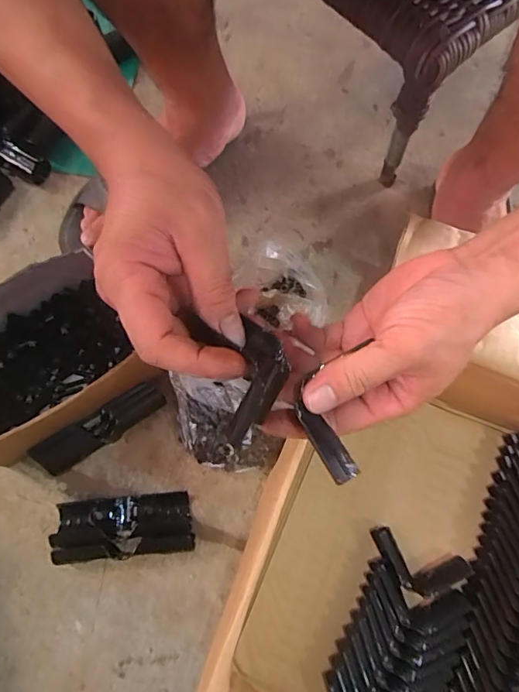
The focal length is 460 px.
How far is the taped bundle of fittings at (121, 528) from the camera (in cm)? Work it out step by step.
Edges: (48, 536), (192, 523)
Actual size ~ 14.2 cm
Apparent size = sqrt((192 - 48)**2 + (536 - 523)**2) = 145 px
Depth = focal length * actual size / apparent size = 460 * 14.2 / 145 = 45.0 cm
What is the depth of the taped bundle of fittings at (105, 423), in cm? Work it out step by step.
Edges: (38, 465), (163, 391)
Actual size ~ 15.1 cm
Apparent size = sqrt((163 - 38)**2 + (465 - 391)**2) = 145 px
Depth = focal length * actual size / apparent size = 460 * 15.1 / 145 = 47.9 cm
